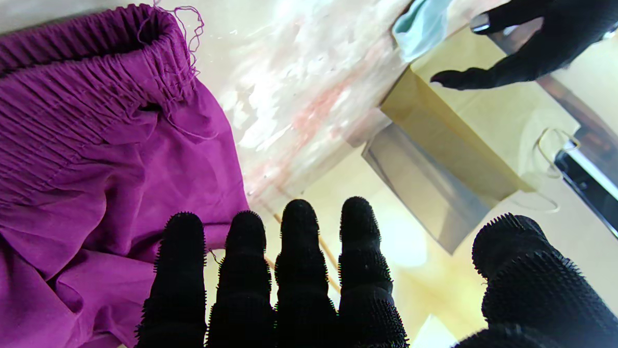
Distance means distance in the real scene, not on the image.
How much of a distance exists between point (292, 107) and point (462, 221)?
2.452ft

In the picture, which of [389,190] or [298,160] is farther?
[389,190]

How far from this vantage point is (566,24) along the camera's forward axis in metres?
0.254

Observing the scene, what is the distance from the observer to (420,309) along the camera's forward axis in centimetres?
69.6

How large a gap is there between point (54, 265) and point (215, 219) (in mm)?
204

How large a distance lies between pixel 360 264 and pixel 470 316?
31.27 inches

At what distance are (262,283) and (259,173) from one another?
24.3 centimetres

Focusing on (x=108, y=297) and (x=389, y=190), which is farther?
(x=389, y=190)

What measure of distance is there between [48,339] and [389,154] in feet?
2.588

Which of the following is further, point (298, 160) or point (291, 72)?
point (298, 160)

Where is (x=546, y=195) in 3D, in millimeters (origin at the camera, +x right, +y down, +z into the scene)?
(801, 74, 954)

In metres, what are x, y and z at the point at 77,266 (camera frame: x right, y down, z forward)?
(-0.136, 0.054, 0.163)

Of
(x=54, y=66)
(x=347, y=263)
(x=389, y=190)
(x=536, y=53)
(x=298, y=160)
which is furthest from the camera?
(x=389, y=190)

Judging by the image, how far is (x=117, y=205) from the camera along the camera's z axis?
0.152 m

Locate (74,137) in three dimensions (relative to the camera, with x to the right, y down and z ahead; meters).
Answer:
(-0.088, -0.014, 0.106)

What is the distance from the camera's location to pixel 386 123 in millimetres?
777

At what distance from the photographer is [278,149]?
1.037 ft

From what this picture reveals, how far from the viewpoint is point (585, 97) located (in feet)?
4.931

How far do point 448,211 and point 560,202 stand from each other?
0.472 metres

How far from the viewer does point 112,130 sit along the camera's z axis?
0.389 ft

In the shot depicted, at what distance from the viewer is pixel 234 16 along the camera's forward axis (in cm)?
13.5

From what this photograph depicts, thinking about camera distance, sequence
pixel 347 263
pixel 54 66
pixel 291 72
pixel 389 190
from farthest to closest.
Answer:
pixel 389 190, pixel 291 72, pixel 347 263, pixel 54 66

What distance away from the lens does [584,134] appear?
54.71 inches
